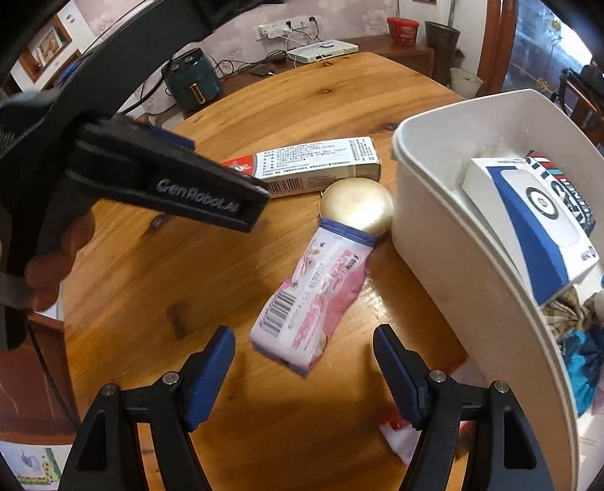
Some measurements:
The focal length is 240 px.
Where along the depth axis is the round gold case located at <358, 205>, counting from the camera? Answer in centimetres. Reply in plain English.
The round gold case located at <358, 205> has a depth from the camera of 15.6 centimetres.
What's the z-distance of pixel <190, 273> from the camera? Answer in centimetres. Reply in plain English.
Pixel <190, 273> lies at roughly 18.0 centimetres from the camera.
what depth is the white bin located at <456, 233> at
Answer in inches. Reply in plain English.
From the lens, the white bin located at <456, 233> is about 3.4 inches away.
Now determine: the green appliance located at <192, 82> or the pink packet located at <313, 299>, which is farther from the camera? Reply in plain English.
Of the two, the green appliance located at <192, 82> and the pink packet located at <313, 299>, the farther is the green appliance.
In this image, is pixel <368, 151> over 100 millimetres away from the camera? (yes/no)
yes
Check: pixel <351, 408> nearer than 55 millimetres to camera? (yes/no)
no
